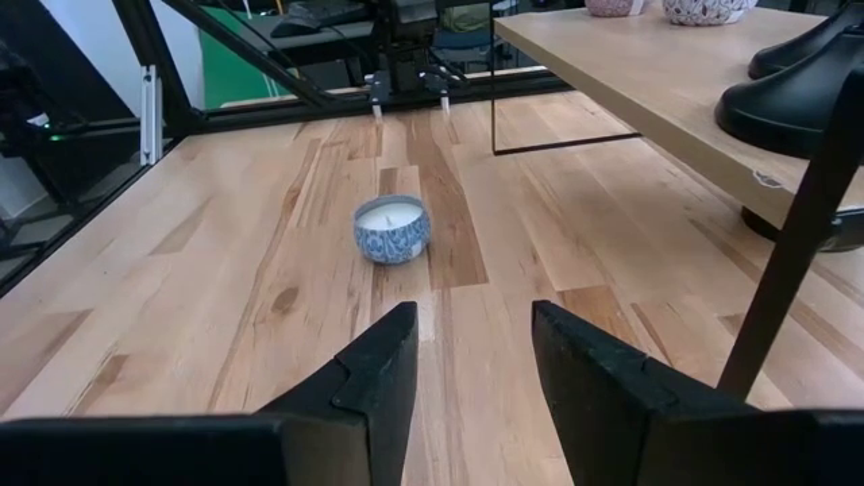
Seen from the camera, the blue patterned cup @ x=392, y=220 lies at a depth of 360 mm.
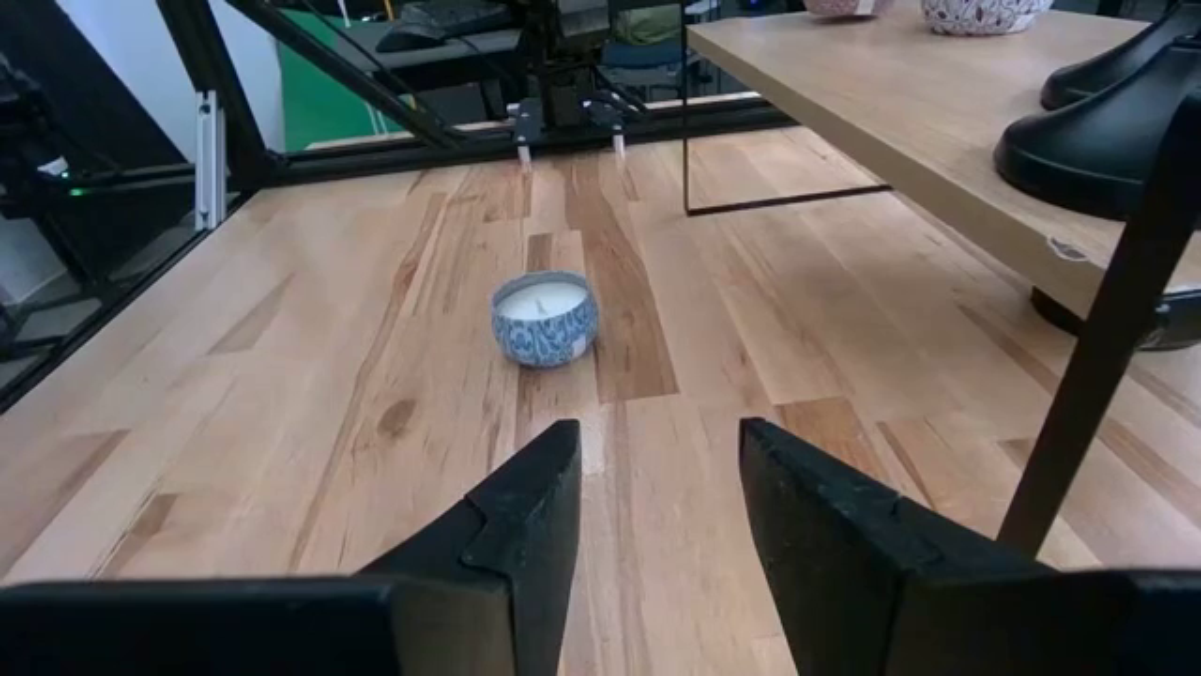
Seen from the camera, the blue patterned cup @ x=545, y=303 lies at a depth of 361 mm.
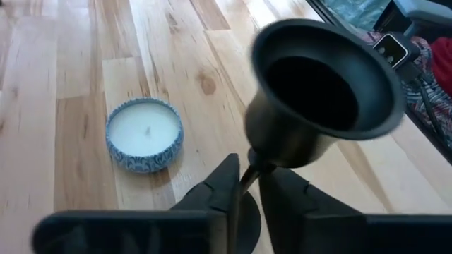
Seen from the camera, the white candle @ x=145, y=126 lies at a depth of 194 mm.
